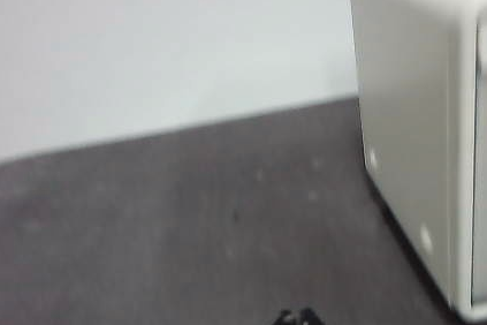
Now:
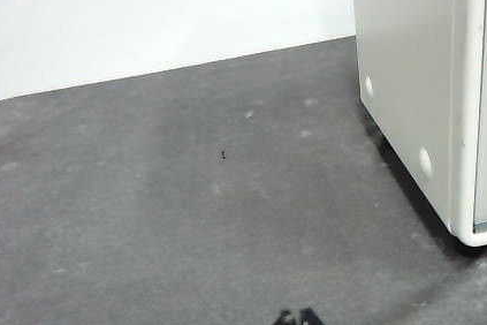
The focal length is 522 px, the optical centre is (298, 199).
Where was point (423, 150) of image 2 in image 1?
[424, 227]
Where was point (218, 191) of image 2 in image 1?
[231, 254]
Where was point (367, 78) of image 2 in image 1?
[372, 152]
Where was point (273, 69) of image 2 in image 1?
[281, 129]
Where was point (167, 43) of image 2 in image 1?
[181, 103]
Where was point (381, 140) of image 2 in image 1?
[385, 207]
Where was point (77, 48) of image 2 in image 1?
[96, 109]
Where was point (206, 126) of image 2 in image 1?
[219, 186]
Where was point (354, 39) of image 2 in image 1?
[356, 101]
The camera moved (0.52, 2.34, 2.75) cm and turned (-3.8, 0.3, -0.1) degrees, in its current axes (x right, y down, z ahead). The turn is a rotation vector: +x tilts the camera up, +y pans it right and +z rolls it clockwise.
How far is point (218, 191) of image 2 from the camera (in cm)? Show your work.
Match in image 1: (231, 254)
Lens distortion: small
Without the rotation = (231, 254) rotated by (3.8, -0.3, 0.1) degrees = (228, 219)
Shift in y = 219 - 191 = 28 px
Pixels from centre = 219 - 199 = 20 px
Depth = (focal length × move down - pixels from centre × move ahead) / shift = (522 × 2.34 - 20 × 2.75) / 28 = (1221.48 - 55) / 28 = 1166.48 / 28 = 41.7 cm
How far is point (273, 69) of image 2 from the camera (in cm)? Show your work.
Match in image 1: (281, 129)
Lens distortion: small
Without the rotation = (281, 129) rotated by (3.8, -0.3, 0.1) degrees = (278, 93)
Shift in y = 93 - 69 = 24 px
Pixels from centre = 93 - 199 = -106 px
Depth = (focal length × move down - pixels from centre × move ahead) / shift = (522 × 2.34 - (-106) × 2.75) / 24 = (1221.48 - (-291.5)) / 24 = 1512.98 / 24 = 63.0 cm
